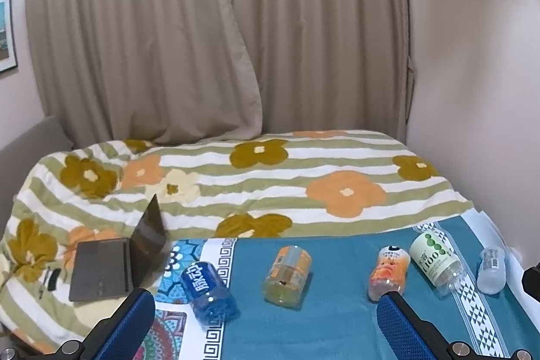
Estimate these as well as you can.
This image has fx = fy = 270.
To remove the orange-pink bottle at 388,273 from the shot by discarding one half, right or left, which half goes? Answer: right
If the image were rotated by four quarter turns, would the open laptop sit on the right or left? Answer: left
Which would a lidar pulse from the camera bounce back from later: the blue-label bottle at 208,291 or the open laptop? Answer: the open laptop
Sweeping your eyes across this photo in one direction, from which side, left or right, should you start so that the blue-label bottle at 208,291 is seen before the open laptop? Answer: right
Would pushing the orange-label jar-like bottle at 287,275 to the right, as seen from the camera, move it toward the orange-pink bottle at 388,273? Answer: yes
